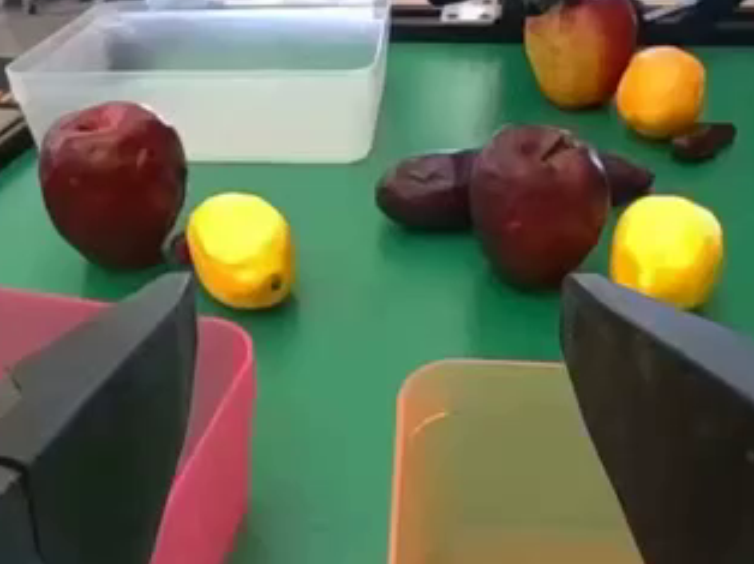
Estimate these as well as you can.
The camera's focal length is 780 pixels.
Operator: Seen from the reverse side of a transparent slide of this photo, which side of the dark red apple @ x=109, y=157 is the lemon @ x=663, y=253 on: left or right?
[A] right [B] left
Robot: [B]
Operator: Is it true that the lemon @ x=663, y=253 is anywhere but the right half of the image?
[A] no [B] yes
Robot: [A]
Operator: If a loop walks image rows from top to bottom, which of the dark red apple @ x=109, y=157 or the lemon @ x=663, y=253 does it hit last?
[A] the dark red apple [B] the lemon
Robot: [B]
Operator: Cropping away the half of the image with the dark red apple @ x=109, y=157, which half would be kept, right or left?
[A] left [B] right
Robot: [B]
